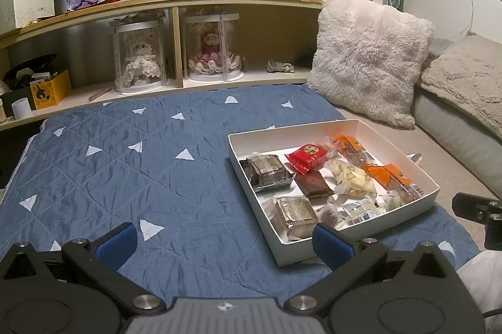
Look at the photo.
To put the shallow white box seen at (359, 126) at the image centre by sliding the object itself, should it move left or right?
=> left
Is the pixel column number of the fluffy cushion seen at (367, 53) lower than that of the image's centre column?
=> no
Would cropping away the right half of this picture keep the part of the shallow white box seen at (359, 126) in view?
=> no
